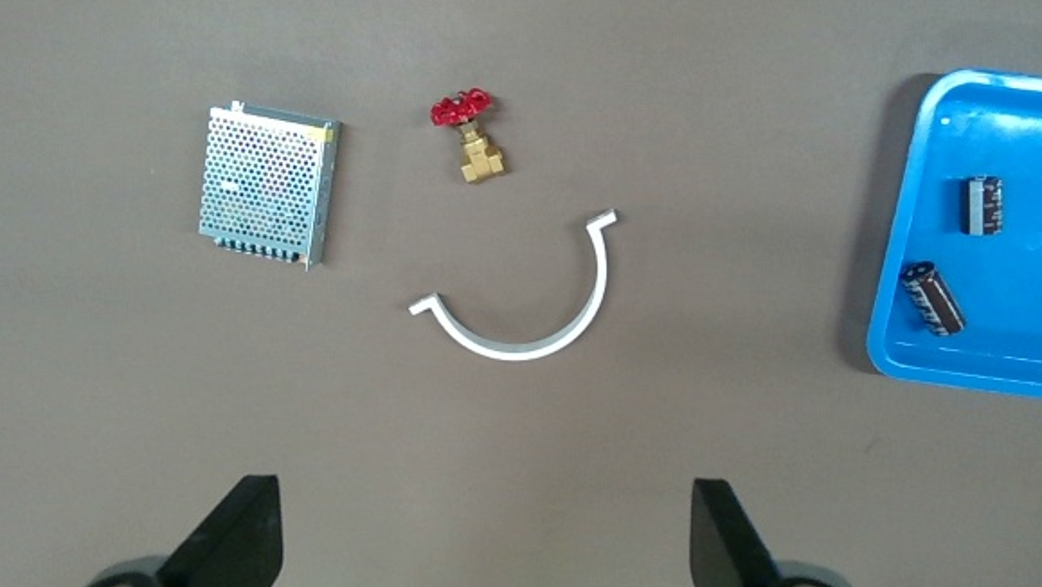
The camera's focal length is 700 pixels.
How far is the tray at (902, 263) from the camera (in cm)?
58.4
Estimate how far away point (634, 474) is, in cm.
66.3
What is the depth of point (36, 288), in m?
0.66
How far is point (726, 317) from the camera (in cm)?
63.1
